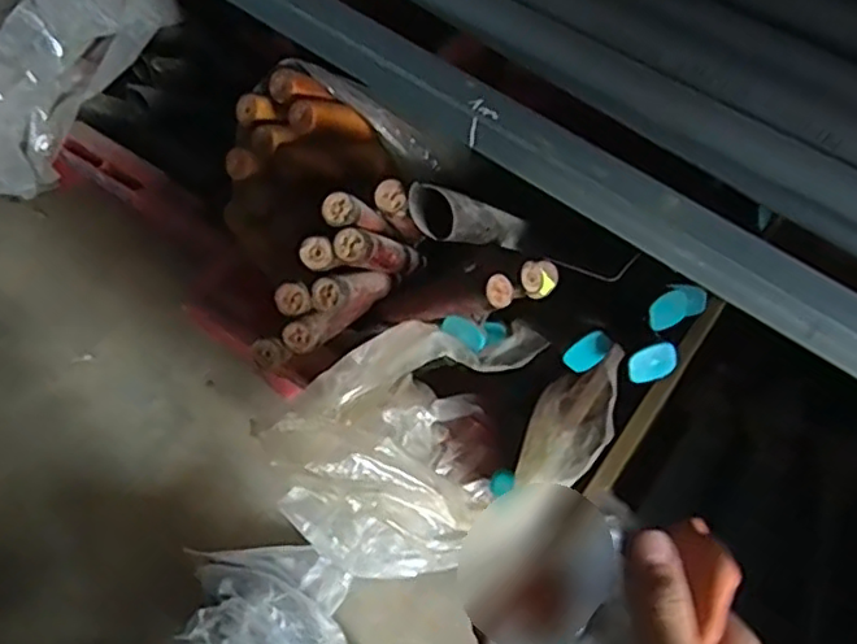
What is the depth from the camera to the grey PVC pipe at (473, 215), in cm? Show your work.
Opposite edges: (408, 202), (520, 242)
Physical size across the line of sight ~ 8.9 cm
Size in pixels = sqrt((520 - 408)**2 + (242 - 202)**2) = 119 px
Focal length ~ 730 px
Depth = focal length * physical size / size in pixels = 730 * 8.9 / 119 = 54.6 cm
